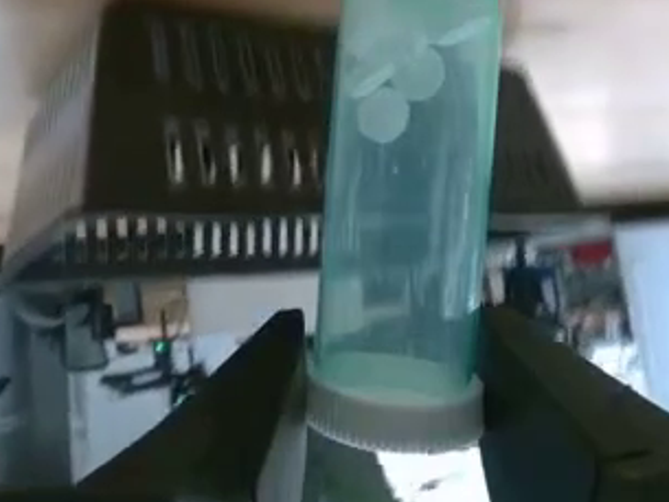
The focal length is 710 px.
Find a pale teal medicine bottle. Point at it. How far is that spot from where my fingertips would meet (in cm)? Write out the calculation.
Where the fingertips would meet: pixel (365, 338), depth: about 10.9 cm
Pale teal medicine bottle: pixel (391, 364), depth: about 8.6 cm
Ahead = object depth - fingertip depth = 8.6 - 10.9 = -2.3 cm
Right of the fingertips: about 0.1 cm
Down from the fingertips: about -0.1 cm
Total distance = sqrt(ahead^2 + right^2 + down^2) = sqrt((-2.3)^2 + 0.1^2 + (-0.1)^2) = 2.3 cm
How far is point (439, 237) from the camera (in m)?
0.087
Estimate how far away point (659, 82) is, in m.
0.259
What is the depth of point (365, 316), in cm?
8.8
